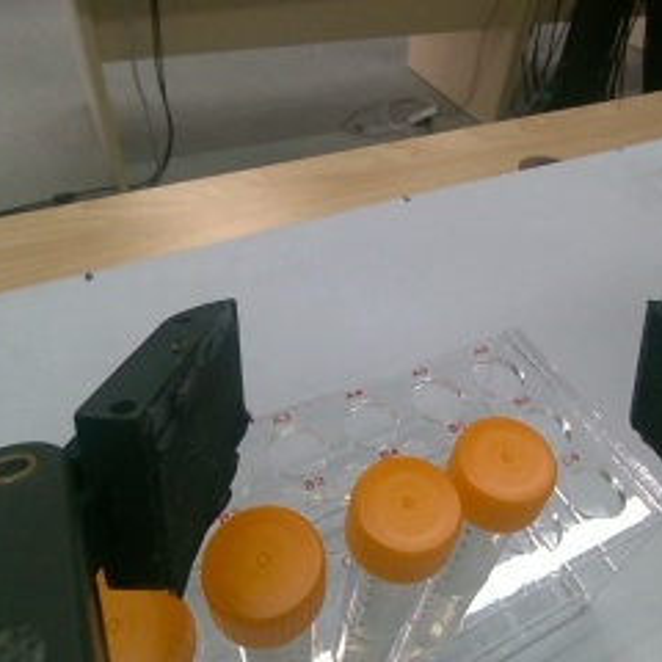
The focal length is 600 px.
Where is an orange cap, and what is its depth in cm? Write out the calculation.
Pixel: (266, 550)
Endpoints: (202, 576), (324, 576)
Size in the image = 324 - 202 = 122 px
Real size ≈ 2.0 cm
Depth = focal length × real size / size in the image = 600 × 2.0 / 122 = 9.8 cm
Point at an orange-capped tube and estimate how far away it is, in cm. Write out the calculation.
Pixel: (404, 517)
Endpoints: (354, 558), (442, 563)
Size in the image = √((442 - 354)² + (563 - 558)²) = 88 px
Real size ≈ 1.6 cm
Depth = focal length × real size / size in the image = 600 × 1.6 / 88 = 10.9 cm
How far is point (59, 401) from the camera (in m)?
0.261
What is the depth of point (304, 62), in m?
2.282
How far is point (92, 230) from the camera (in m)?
0.379
